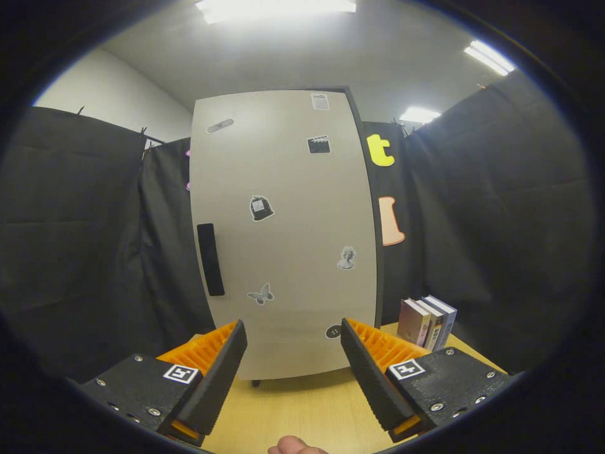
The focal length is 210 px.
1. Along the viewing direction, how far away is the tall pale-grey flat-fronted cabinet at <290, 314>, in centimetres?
33.7 centimetres
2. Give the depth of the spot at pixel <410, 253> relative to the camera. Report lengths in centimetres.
104.1 centimetres
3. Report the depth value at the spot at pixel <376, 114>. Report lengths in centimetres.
234.1 centimetres
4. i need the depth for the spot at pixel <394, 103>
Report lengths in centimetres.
204.6 centimetres
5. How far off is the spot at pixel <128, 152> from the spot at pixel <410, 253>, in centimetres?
181.3 centimetres
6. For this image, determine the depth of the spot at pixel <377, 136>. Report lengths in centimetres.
114.6 centimetres
